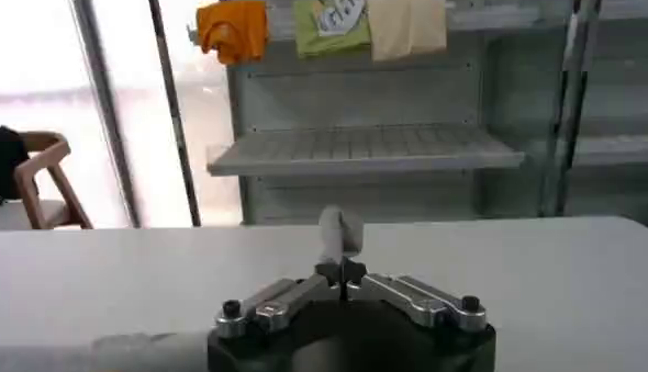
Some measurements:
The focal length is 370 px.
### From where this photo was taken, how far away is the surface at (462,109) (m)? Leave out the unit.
1.325

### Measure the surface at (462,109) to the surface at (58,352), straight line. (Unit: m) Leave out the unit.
1.323

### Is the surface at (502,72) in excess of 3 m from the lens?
No.

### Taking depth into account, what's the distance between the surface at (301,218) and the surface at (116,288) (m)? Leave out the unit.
1.099

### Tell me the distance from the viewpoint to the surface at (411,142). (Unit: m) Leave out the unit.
1.164

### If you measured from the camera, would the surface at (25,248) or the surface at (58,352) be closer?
surface at (58,352)

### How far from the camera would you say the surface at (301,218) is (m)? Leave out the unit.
1.495

